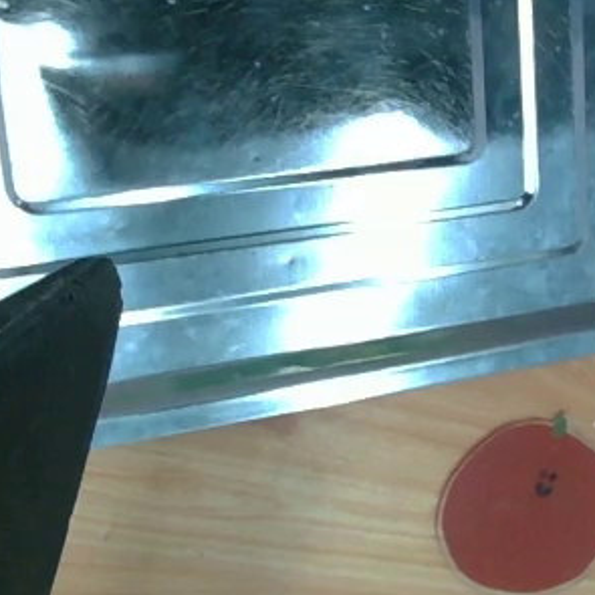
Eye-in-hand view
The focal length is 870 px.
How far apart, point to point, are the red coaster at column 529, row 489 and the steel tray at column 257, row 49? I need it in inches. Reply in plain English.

8.7 inches or so.

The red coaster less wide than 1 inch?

No

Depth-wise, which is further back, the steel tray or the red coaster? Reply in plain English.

The red coaster is deeper.

